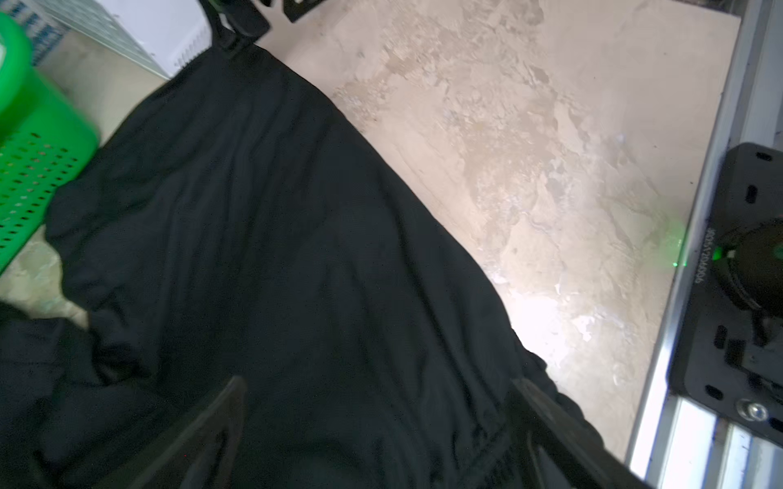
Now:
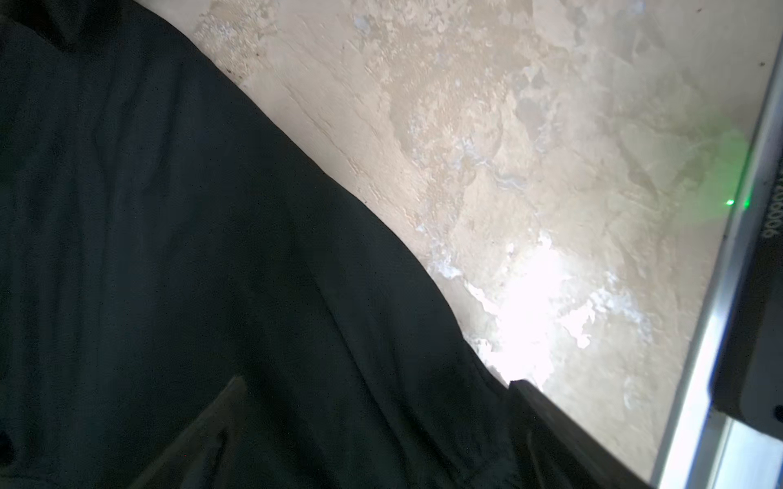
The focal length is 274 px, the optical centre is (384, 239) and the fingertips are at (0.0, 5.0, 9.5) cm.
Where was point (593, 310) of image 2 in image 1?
[593, 316]
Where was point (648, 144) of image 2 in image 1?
[627, 218]
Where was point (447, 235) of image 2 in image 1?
[498, 255]
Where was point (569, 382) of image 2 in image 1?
[577, 363]
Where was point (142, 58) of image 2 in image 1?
[299, 108]
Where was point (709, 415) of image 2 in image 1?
[667, 397]
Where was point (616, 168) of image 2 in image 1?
[608, 229]
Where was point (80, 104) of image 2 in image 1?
[247, 128]
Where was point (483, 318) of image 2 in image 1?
[520, 312]
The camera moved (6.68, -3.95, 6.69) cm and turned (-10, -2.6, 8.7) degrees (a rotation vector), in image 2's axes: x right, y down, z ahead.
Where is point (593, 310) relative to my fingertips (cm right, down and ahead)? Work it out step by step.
Match in image 1: (593, 316)
Lens distortion: small
Without the rotation = (593, 316) rotated by (10, 2.6, -8.7) degrees = (614, 235)
Shift in y = 235 - 310 = -75 px
Pixels from centre = 235 - 239 = -4 px
Depth = (focal length · move down - pixels from centre · move ahead) / shift = (274 · (-3.95) - (-4) · 6.69) / (-75) = (-1082.3 - (-26.76)) / (-75) = -1055.54 / (-75) = 14.1 cm
Right of the camera ≈ 10.8 cm
Down from the camera ≈ 3.4 cm
Offset = (right, down, depth) - fingertips = (10.8, 3.4, 14.1) - (0.0, 5.0, 9.5) = (10.8, -1.6, 4.6) cm
Between the fingers? no
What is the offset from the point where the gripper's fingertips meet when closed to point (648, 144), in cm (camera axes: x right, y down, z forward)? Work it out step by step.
Match in image 1: (627, 218)
Lens distortion: small, but non-square pixels can throw off triangulation
Estimated depth ≈ 14.0 cm
Right of the camera ≈ 13.5 cm
Down from the camera ≈ -4.5 cm
Offset = (right, down, depth) - fingertips = (13.5, -4.5, 14.0) - (0.0, 5.0, 9.5) = (13.5, -9.5, 4.5) cm
Between the fingers? no
